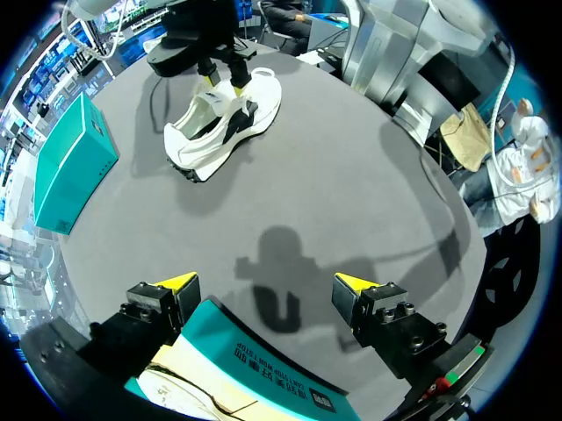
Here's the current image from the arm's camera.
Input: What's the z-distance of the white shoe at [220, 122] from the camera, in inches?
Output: ~10.4 in
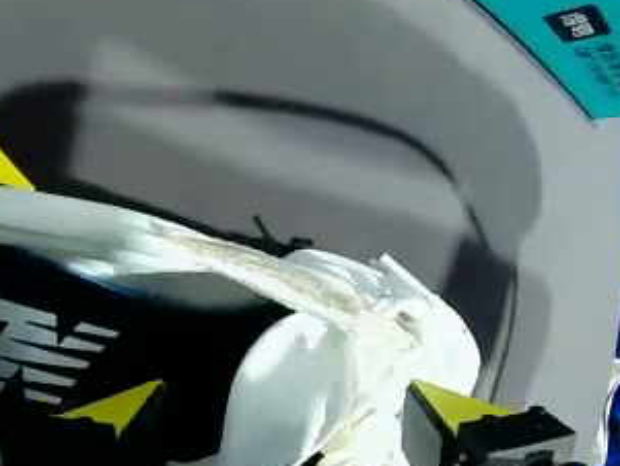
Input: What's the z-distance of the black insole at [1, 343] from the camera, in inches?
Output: ~4.0 in
